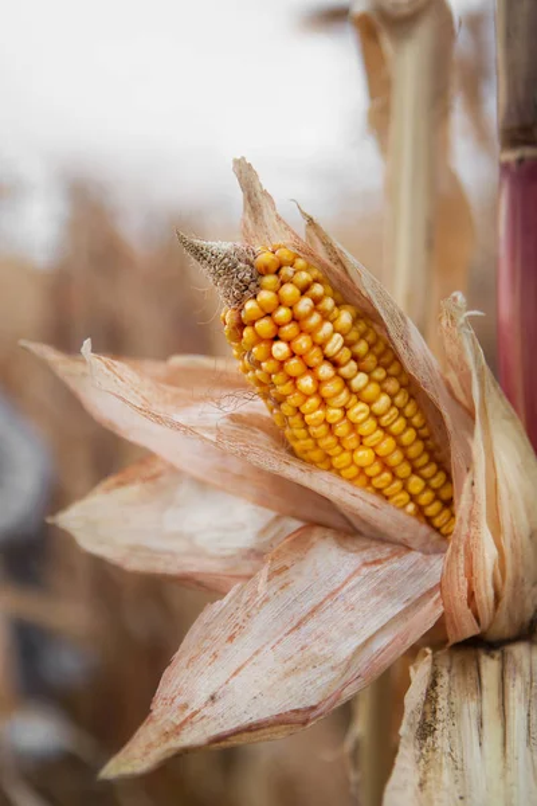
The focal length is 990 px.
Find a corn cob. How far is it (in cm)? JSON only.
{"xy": [328, 378], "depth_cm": 36.6}
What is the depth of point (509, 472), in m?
0.369
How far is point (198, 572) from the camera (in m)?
0.416
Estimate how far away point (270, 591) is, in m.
0.368
